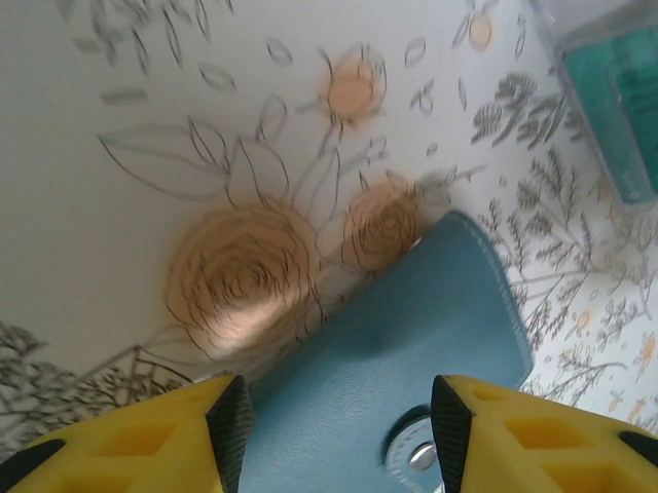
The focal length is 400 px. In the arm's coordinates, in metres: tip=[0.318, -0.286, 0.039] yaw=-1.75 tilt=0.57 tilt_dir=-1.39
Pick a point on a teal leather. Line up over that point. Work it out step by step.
Teal leather: pixel (411, 338)
Going straight down, the gripper lands at: (327, 381)
Error right in the picture: about 0.025 m
Error up in the picture: about 0.006 m
Picture right, in the arm's axes = (cos(yaw), sin(yaw)) = (cos(-1.75), sin(-1.75)) = (-0.178, -0.984)
Picture up, in the arm's axes = (-sin(yaw), cos(yaw)) = (0.984, -0.178)
Move = error right * picture right + error up * picture up = 0.025 * (-0.178, -0.984) + 0.006 * (0.984, -0.178) = (0.001, -0.026) m
Target = tip + move = (0.318, -0.286) + (0.001, -0.026) = (0.319, -0.312) m
Length of the move = sqrt(0.001^2 + (-0.026)^2) = 0.026 m
Lined up before the move (within 0.02 m)? 0.026 >= 0.02, so no
